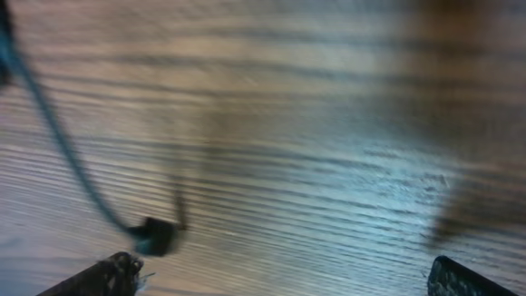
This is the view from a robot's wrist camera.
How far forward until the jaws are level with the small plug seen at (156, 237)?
About 5.1 cm.
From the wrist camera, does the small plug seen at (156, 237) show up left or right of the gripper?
Left.
